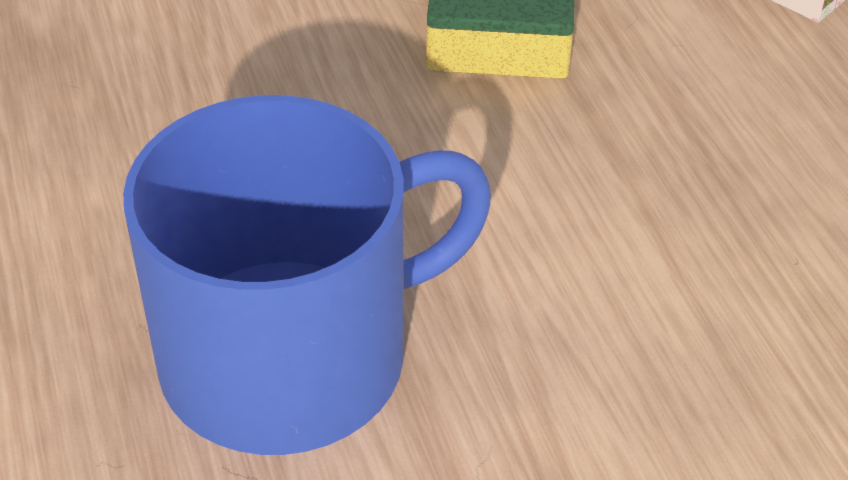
The mug at (275, 224) is at a depth of 50.1 centimeters.
The spot at pixel (535, 36) is at a depth of 58.0 centimeters.
The spot at pixel (351, 158) is at a depth of 46.6 centimeters.
The spot at pixel (143, 262) is at a depth of 42.0 centimeters.
The spot at pixel (86, 465) is at a depth of 45.8 centimeters.
The spot at pixel (305, 182) is at a depth of 48.5 centimeters.
The spot at pixel (305, 182) and the spot at pixel (86, 465) are 12.0 centimeters apart.
From the camera's viewpoint, the farther of the spot at pixel (345, 219) and the spot at pixel (642, 85) is the spot at pixel (642, 85).
